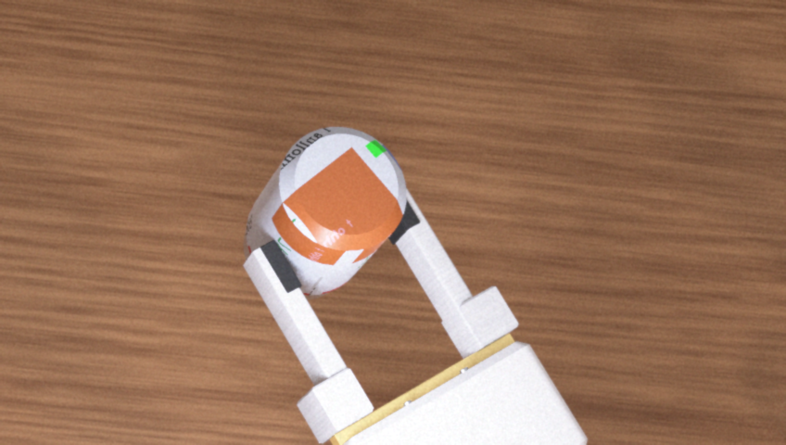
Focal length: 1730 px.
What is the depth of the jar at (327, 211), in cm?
85.4
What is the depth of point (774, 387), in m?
1.087
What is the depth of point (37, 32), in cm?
111.5
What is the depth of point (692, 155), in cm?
114.7
